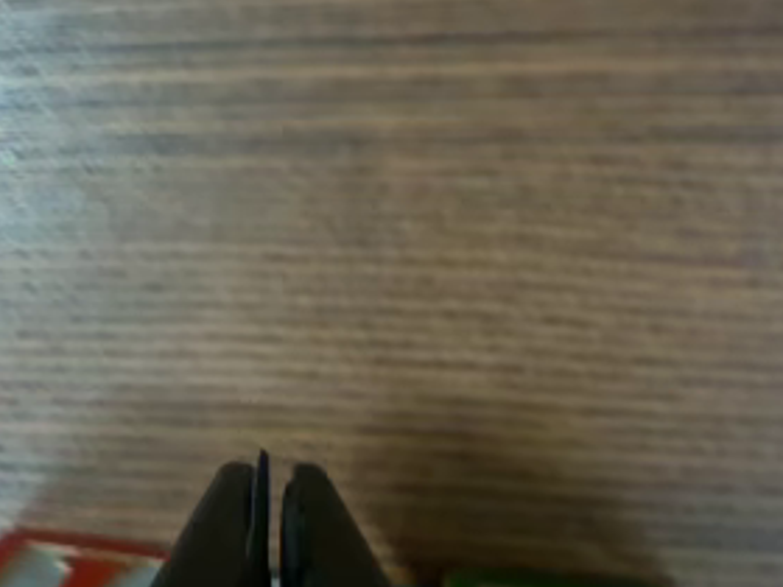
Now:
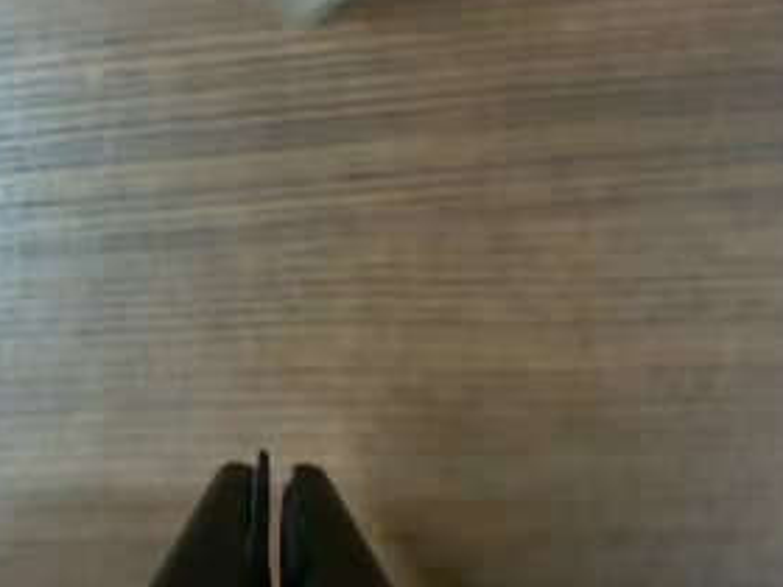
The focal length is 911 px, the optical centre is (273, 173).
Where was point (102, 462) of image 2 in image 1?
[225, 373]
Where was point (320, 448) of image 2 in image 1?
[456, 378]
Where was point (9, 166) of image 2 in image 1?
[149, 61]
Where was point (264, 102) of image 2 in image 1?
[428, 5]
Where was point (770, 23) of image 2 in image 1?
out of view
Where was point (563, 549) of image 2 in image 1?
[710, 497]
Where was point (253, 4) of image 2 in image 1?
out of view
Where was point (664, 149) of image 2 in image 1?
out of view
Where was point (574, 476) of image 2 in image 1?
[729, 422]
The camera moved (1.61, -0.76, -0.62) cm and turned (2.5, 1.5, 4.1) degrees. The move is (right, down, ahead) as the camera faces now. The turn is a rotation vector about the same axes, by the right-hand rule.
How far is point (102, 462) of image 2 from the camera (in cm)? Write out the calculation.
Same point in image 1: (225, 373)
Lens distortion: small
With the camera's turn undone = (225, 373) rotated by (-2.5, -1.5, -4.1) degrees = (216, 419)
Shift in x = 216 − 102 = 114 px
Pixels from centre = 216 − 273 = -57 px
Depth = (focal length × move right − pixels from centre × move ahead) / shift = (911 × 1.61 − (-57) × (-0.62)) / 114 = (1466.71 − 35.34) / 114 = 1431.37 / 114 = 12.6 cm
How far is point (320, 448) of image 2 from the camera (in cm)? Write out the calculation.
Same point in image 1: (456, 378)
Lens distortion: small
With the camera's turn undone = (456, 378) rotated by (-2.5, -1.5, -4.1) degrees = (449, 406)
Shift in x = 449 − 320 = 129 px
Pixels from centre = 449 − 273 = 176 px
Depth = (focal length × move right − pixels from centre × move ahead) / shift = (911 × 1.61 − 176 × (-0.62)) / 129 = (1466.71 − (-109.12)) / 129 = 1575.83 / 129 = 12.2 cm
